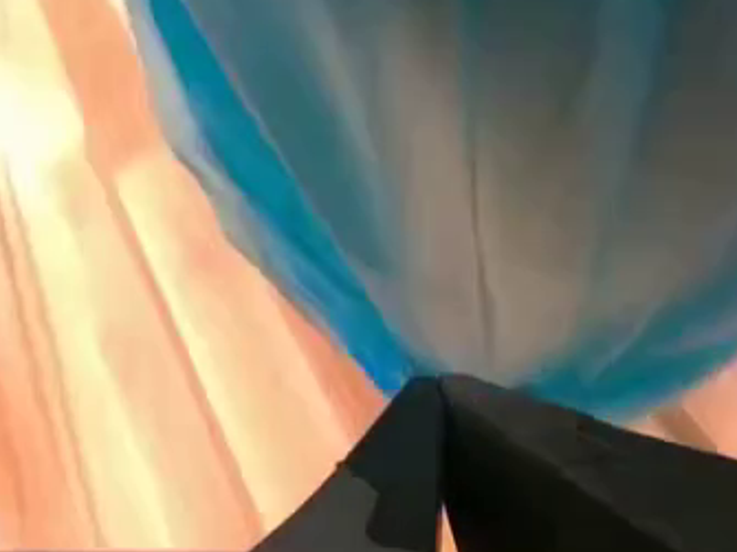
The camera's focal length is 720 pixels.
| the spot at pixel column 320, row 458 camera depth | 29.6 cm. |
| Euclidean the spot at pixel column 432, row 473–the spot at pixel column 251, row 335 | 25.6 cm. |
| range the spot at pixel column 23, row 199 to the spot at pixel column 320, row 458 | 23.9 cm. |
| the spot at pixel column 23, row 199 distance from lens | 40.3 cm. |
| the spot at pixel column 69, row 91 ↔ the spot at pixel column 108, row 205 distance | 8.5 cm. |
| distance from camera to the spot at pixel column 108, row 205 | 37.5 cm. |
| the spot at pixel column 251, row 335 camera distance | 32.2 cm. |
| depth reading for the spot at pixel column 69, row 91 | 40.8 cm. |
